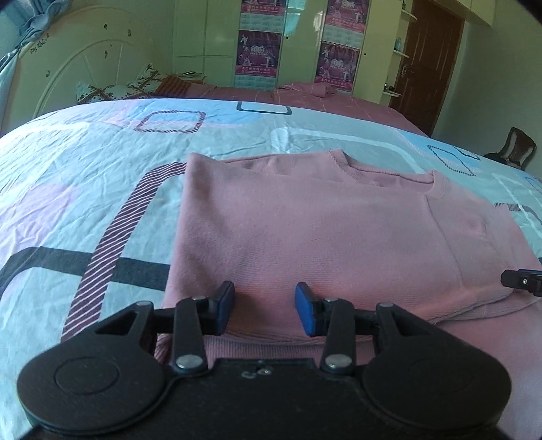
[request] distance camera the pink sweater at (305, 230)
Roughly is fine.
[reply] approx. 206 millimetres
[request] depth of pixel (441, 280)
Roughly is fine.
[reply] approx. 169 millimetres
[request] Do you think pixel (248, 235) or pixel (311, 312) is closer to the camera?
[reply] pixel (311, 312)
